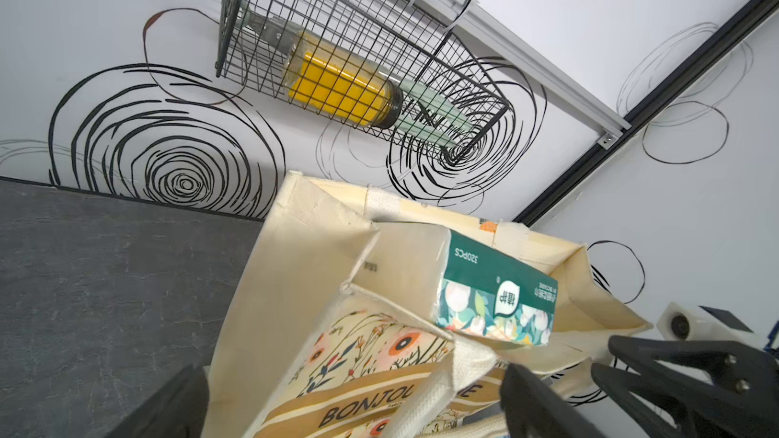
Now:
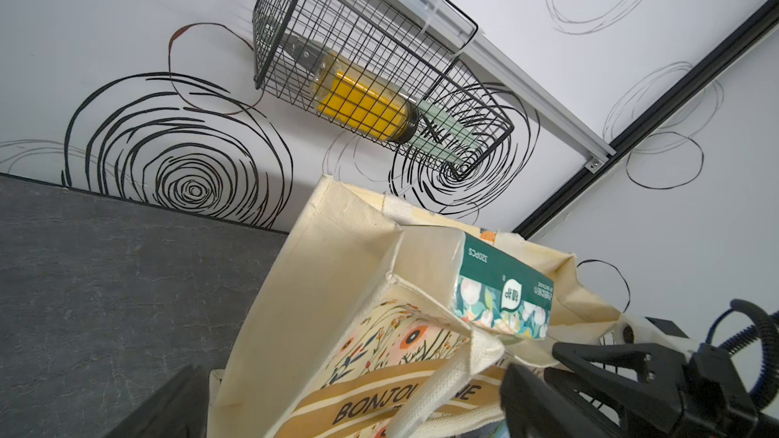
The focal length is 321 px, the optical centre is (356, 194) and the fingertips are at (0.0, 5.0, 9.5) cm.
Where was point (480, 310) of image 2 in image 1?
[469, 317]
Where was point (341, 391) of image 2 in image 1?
[322, 398]
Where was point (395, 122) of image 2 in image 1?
[376, 105]
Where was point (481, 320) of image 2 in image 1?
[470, 328]
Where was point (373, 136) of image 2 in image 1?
[353, 121]
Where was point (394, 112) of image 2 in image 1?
[372, 94]
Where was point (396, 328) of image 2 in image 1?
[380, 336]
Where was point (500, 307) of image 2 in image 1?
[493, 313]
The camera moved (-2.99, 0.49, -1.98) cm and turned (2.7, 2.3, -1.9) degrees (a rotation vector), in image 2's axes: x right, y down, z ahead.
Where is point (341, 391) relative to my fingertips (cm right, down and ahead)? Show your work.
Same point in image 1: (322, 398)
Lens distortion: small
With the camera's turn undone = (322, 398) rotated by (-2.7, -2.3, 1.9) degrees = (300, 420)
Disparity in x = 300 - 341 = -41 px
Pixels from centre = 300 - 356 = -56 px
Depth = (focal length * move right - pixels from centre * move ahead) / disparity = (321 * (-2.99) - (-56) * (-1.98)) / (-41) = (-959.79 - 110.88) / (-41) = -1070.67 / (-41) = 26.1 cm
Right of the camera ≈ -1.2 cm
Down from the camera ≈ 15.0 cm
From the fingertips = (right, down, depth) - fingertips = (-1.2, 15.0, 26.1) - (0.0, 5.0, 9.5) = (-1.2, 10.0, 16.6) cm
Between the fingers? no
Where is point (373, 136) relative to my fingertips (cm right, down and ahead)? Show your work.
Same point in image 1: (353, 121)
Lens distortion: small
With the camera's turn undone = (353, 121) rotated by (-2.7, -2.3, 1.9) degrees = (342, 136)
Disparity in x = 342 - 373 = -31 px
Pixels from centre = 342 - 356 = -14 px
Depth = (focal length * move right - pixels from centre * move ahead) / disparity = (321 * (-2.99) - (-14) * (-1.98)) / (-31) = (-959.79 - 27.72) / (-31) = -987.51 / (-31) = 31.9 cm
Right of the camera ≈ 1.8 cm
Down from the camera ≈ -5.4 cm
From the fingertips = (right, down, depth) - fingertips = (1.8, -5.4, 31.9) - (0.0, 5.0, 9.5) = (1.8, -10.4, 22.4) cm
Between the fingers? no
